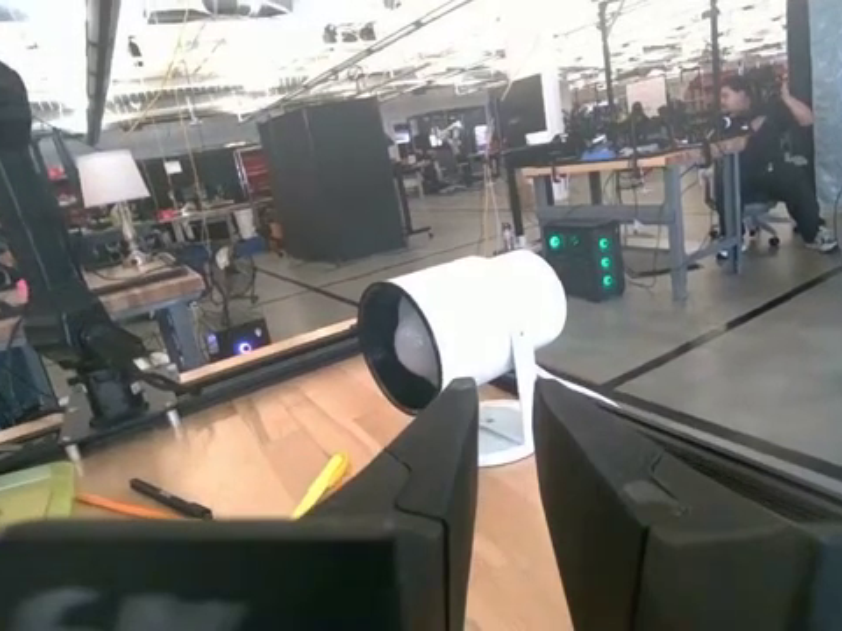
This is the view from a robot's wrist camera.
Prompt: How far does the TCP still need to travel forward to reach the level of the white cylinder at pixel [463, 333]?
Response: 29.0 centimeters

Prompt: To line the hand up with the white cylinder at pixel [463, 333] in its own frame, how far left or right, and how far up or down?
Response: left by 0.4 centimeters / down by 10.7 centimeters

